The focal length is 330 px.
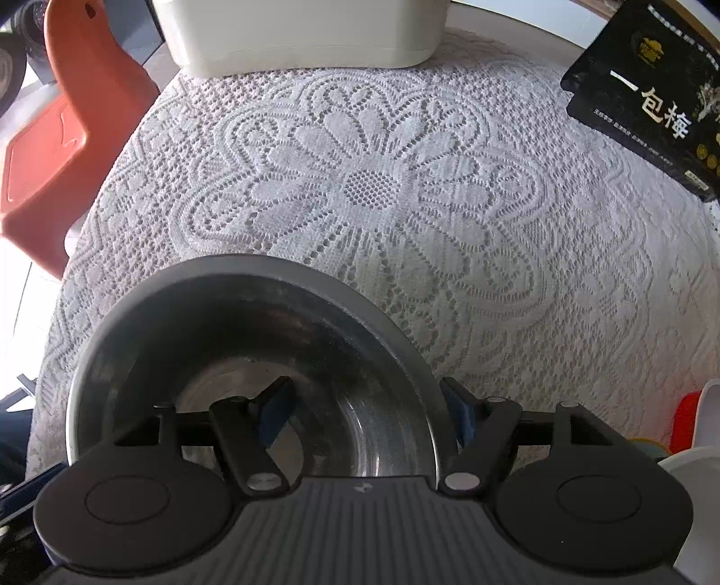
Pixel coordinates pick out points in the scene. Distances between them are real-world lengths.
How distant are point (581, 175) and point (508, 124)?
0.236ft

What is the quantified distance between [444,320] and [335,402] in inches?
3.08

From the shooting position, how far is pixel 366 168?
207 millimetres

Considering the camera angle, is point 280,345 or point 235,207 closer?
point 280,345

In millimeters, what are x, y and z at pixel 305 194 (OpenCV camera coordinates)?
(-36, -68, 200)

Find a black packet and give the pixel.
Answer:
[648,103]

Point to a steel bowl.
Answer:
(251,360)

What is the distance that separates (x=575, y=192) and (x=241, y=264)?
23.9 centimetres

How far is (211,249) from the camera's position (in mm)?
188

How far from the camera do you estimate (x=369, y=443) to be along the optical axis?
0.136 metres

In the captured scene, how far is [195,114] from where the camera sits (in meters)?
0.218

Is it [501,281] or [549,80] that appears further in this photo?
[549,80]

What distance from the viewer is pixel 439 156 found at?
21.2 cm

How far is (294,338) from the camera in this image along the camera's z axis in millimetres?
136

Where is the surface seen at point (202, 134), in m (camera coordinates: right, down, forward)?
(-0.124, -0.129, 0.213)

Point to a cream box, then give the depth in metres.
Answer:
[305, 35], 0.193 metres

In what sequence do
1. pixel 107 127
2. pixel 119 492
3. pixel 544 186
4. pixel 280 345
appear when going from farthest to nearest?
pixel 107 127 → pixel 544 186 → pixel 280 345 → pixel 119 492

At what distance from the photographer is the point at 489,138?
220mm

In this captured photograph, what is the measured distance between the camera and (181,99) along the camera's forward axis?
0.223 meters

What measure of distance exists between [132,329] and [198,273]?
0.038 m
